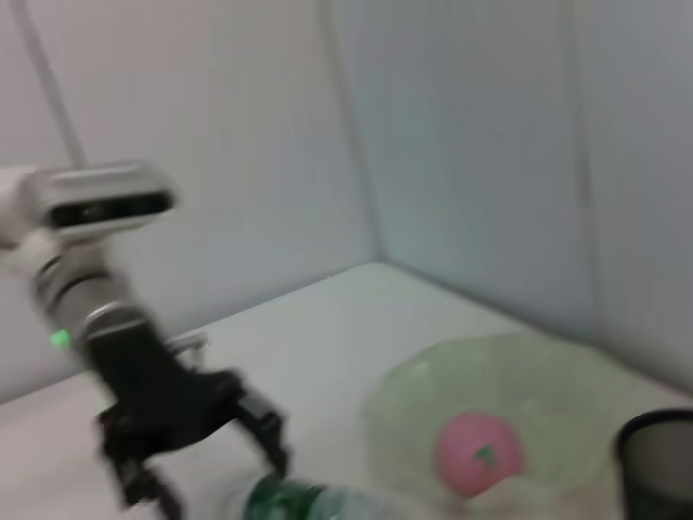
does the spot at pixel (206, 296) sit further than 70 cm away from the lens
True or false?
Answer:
true
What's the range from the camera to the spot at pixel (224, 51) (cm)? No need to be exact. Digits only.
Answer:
85
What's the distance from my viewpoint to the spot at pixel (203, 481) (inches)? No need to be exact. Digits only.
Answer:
23
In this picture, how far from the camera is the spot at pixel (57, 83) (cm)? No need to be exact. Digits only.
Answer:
78
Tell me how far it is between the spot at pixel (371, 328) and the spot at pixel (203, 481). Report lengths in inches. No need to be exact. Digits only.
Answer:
11
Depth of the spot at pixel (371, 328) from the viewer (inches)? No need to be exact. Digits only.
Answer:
32
